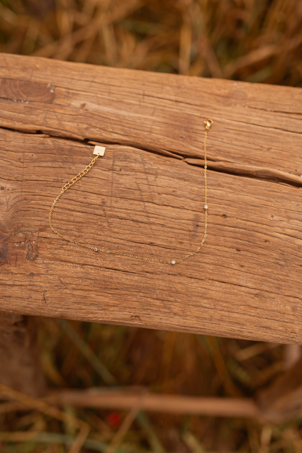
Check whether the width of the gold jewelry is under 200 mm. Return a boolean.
True
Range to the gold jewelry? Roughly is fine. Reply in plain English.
In camera coordinates, the gold jewelry has a depth of 266 mm.
